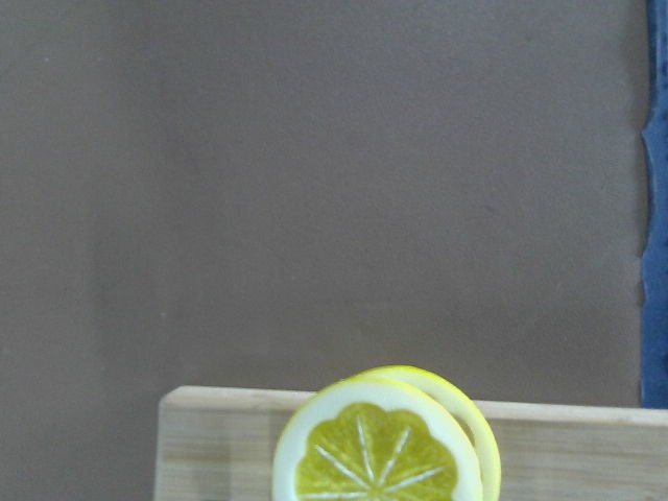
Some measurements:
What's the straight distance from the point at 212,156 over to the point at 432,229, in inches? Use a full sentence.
A string stretched from the point at 212,156 to the point at 432,229 would measure 3 inches.
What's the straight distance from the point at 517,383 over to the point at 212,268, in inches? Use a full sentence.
A string stretched from the point at 517,383 to the point at 212,268 would measure 4 inches.
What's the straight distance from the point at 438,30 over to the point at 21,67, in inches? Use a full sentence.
A string stretched from the point at 438,30 to the point at 21,67 would measure 6 inches.
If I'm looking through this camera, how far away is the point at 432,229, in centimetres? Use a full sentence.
The camera sees the point at 432,229 at a depth of 17 centimetres.
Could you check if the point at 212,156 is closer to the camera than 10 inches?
yes
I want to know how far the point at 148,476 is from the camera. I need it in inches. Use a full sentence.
The depth of the point at 148,476 is 7 inches.
